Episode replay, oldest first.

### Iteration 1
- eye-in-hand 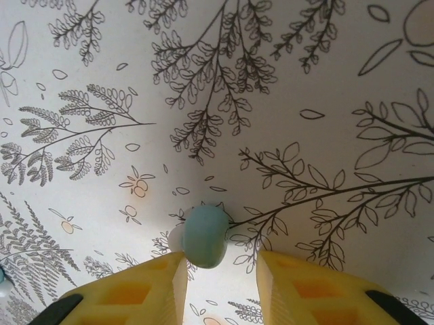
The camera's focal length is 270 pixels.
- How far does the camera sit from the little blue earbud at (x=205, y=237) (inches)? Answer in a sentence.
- The depth of the little blue earbud at (x=205, y=237) is 3.3 in.

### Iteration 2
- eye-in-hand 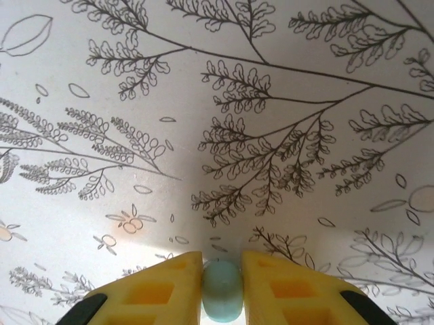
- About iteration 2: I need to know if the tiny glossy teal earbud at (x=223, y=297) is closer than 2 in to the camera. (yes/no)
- no
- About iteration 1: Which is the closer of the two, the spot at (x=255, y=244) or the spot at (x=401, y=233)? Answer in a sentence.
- The nearer to the camera, of the spot at (x=255, y=244) and the spot at (x=401, y=233), is the spot at (x=401, y=233).

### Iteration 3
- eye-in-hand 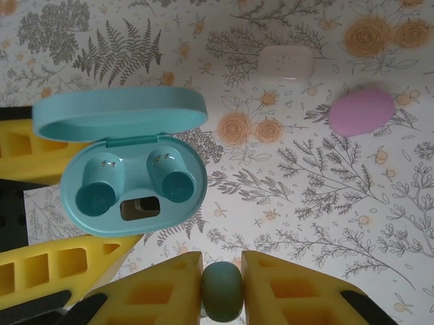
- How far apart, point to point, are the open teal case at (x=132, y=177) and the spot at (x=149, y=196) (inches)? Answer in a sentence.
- distance from the open teal case at (x=132, y=177) to the spot at (x=149, y=196) is roughly 0.4 in
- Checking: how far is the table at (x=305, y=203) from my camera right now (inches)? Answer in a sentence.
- The distance between the camera and the table at (x=305, y=203) comes out to 11.5 in.

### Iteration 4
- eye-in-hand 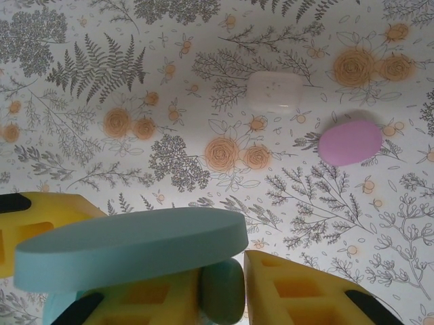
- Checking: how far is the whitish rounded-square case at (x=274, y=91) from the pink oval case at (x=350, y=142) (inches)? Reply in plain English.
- Straight-line distance, the whitish rounded-square case at (x=274, y=91) to the pink oval case at (x=350, y=142): 3.6 in.
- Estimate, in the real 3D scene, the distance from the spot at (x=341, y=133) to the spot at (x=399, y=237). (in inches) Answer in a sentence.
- A straight line from the spot at (x=341, y=133) to the spot at (x=399, y=237) would be 4.8 in long.
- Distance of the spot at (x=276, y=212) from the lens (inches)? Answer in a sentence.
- Relative to the camera, the spot at (x=276, y=212) sits at a depth of 11.5 in.

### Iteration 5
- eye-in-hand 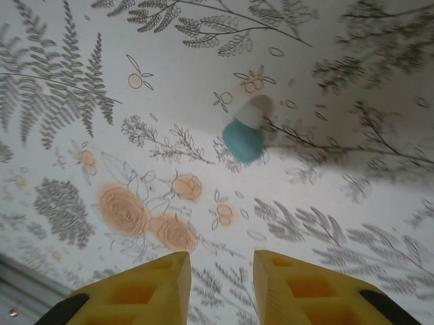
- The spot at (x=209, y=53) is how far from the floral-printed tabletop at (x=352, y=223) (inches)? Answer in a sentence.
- The spot at (x=209, y=53) lies at a distance from the floral-printed tabletop at (x=352, y=223) of about 4.3 in.
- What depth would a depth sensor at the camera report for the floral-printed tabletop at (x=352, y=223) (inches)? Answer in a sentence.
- As far as I can tell, the floral-printed tabletop at (x=352, y=223) is 5.1 in from the camera.
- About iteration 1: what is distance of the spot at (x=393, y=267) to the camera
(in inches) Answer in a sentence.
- The camera sees the spot at (x=393, y=267) at a depth of 2.9 in.
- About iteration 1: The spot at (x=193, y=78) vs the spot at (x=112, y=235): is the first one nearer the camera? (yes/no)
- yes

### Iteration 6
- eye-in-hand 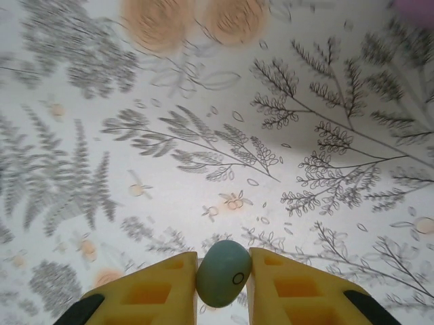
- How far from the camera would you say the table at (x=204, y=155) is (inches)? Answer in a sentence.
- In this image, the depth of the table at (x=204, y=155) is roughly 5.9 in.
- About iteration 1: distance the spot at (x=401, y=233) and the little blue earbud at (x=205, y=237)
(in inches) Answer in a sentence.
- The segment joining the spot at (x=401, y=233) and the little blue earbud at (x=205, y=237) has a length of 2.2 in.
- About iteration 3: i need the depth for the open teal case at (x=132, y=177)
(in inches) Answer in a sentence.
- The open teal case at (x=132, y=177) lies at roughly 4.3 in from the camera.
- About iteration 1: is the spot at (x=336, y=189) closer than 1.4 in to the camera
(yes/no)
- no
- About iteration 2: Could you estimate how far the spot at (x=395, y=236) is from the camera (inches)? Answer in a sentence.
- The range from the camera to the spot at (x=395, y=236) is 3.2 in.
